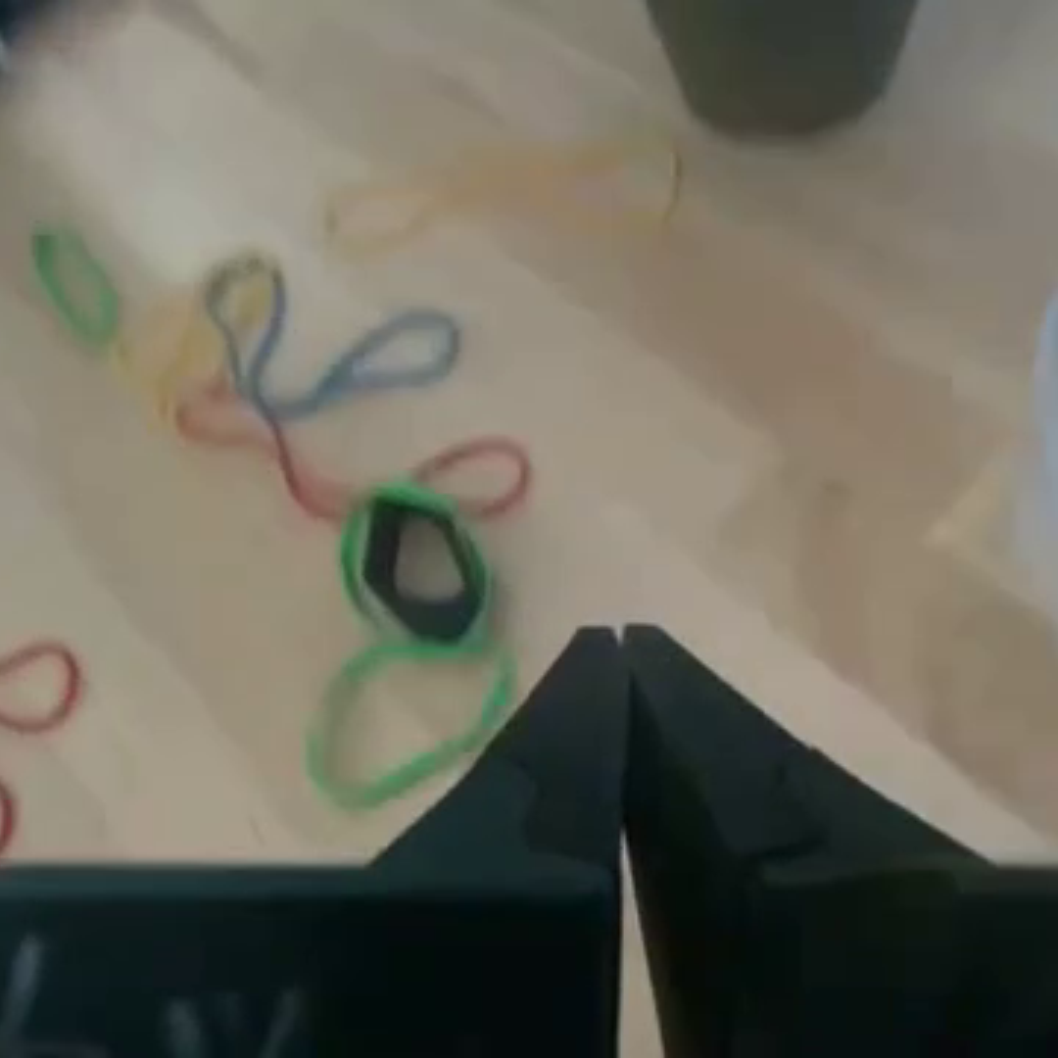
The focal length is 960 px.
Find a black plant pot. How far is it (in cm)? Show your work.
Location: (780, 60)
Endpoints: (674, 67), (894, 67)
Size in the image = 894 - 674 = 220 px
Real size: about 7.6 cm
Distance from the camera = focal length * real size / size in the image = 960 * 7.6 / 220 = 33.2 cm
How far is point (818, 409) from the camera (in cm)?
30.1
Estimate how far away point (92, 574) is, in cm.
34.6
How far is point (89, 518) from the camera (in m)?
0.357
